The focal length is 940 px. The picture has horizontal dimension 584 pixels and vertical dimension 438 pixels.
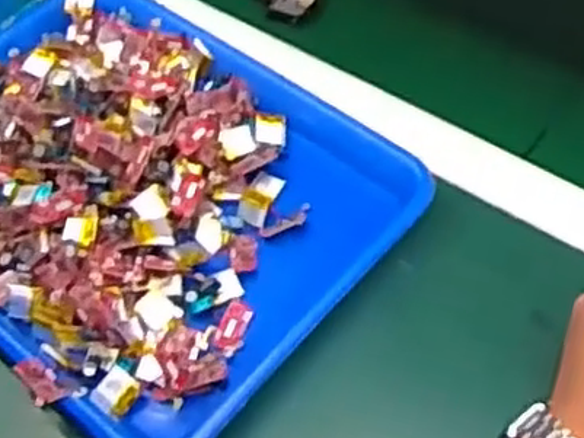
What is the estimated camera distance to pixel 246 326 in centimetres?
53.7

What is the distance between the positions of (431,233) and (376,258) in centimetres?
4.5

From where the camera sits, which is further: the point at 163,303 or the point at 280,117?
the point at 280,117

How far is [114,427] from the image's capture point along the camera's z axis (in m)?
0.496

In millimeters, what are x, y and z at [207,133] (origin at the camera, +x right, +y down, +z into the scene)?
(-53, -54, 592)

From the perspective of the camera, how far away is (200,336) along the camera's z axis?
53.4cm

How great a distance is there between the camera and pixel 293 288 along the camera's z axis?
1.808 ft

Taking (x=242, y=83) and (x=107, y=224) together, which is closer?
(x=107, y=224)

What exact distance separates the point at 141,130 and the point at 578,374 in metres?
0.308

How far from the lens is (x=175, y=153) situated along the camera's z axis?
580 mm

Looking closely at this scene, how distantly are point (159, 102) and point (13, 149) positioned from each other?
0.097m

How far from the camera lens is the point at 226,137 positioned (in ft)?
1.951

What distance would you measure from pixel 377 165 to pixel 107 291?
178 mm

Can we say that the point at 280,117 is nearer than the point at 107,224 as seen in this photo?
No

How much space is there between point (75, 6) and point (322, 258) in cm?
26.5

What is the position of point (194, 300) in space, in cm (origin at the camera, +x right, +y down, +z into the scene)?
(-5.6, 4.7, 54.3)

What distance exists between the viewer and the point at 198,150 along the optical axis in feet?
1.919

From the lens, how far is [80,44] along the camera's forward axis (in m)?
0.657

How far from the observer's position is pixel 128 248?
55.4cm

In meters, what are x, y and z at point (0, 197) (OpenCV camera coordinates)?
(-0.180, -0.014, 0.586)

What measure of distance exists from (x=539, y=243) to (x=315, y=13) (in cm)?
24.2
